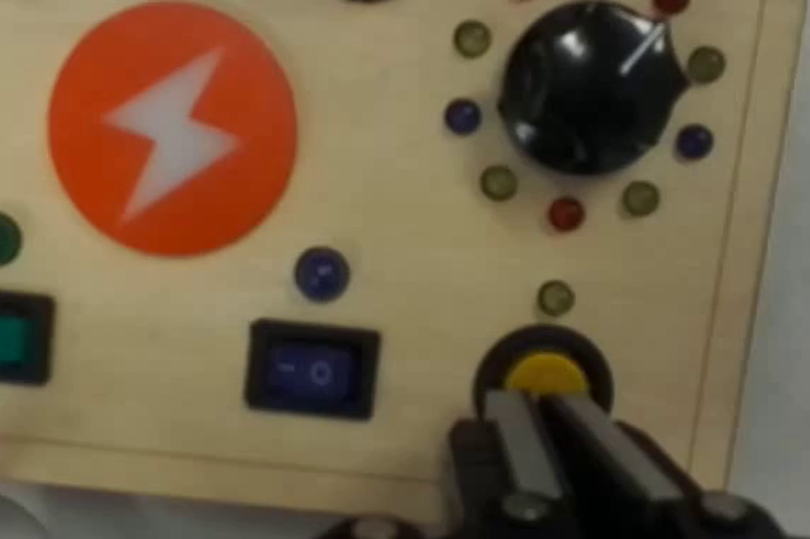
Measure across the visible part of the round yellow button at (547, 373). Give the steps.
True size ≈ 1.3 cm
Edge pixels: (507, 373), (585, 373)
Apparent size = 585 - 507 = 78 px
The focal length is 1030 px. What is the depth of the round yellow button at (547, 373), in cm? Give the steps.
Depth = focal length · true size / apparent size = 1030 · 1.3 / 78 = 17.2 cm
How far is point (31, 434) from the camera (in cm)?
17.1
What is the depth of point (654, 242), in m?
0.165
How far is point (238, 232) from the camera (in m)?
0.165
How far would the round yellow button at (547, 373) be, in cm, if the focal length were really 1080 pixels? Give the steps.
Depth = focal length · true size / apparent size = 1080 · 1.3 / 78 = 18.0 cm
